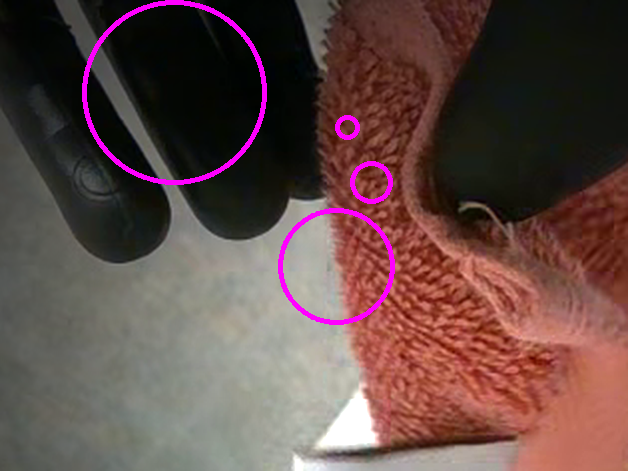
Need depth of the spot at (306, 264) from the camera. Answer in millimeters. That's 755 millimeters.
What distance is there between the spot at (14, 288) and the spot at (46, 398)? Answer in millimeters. About 106 millimeters.
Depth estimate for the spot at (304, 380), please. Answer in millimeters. Around 771 millimeters.
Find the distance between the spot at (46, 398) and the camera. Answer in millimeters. The spot at (46, 398) sits about 715 millimeters away.
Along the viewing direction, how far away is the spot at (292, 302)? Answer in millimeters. 757 millimeters from the camera.
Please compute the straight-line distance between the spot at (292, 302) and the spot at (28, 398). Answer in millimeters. Approximately 256 millimeters.
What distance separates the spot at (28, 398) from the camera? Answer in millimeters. 712 millimeters or so.
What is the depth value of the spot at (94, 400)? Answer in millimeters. Close to 726 millimeters.
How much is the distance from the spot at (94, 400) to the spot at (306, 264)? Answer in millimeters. Straight line: 234 millimeters.
